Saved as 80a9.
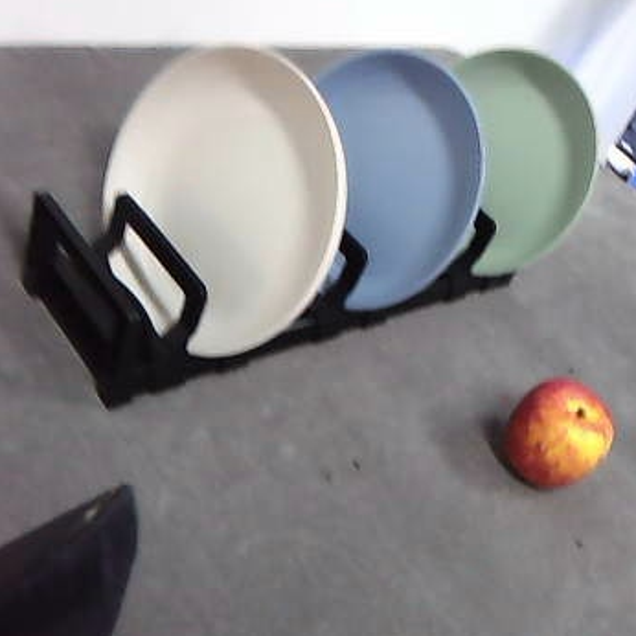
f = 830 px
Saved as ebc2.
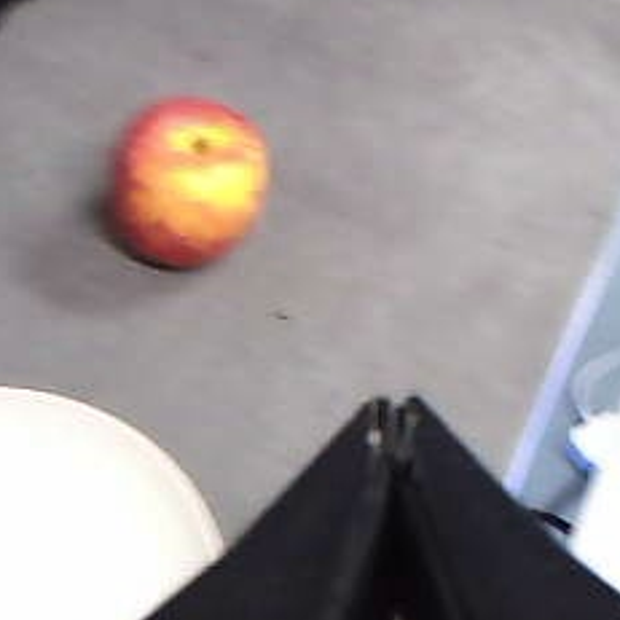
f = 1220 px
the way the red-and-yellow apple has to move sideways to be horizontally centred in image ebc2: right.
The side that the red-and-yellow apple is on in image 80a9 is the right.
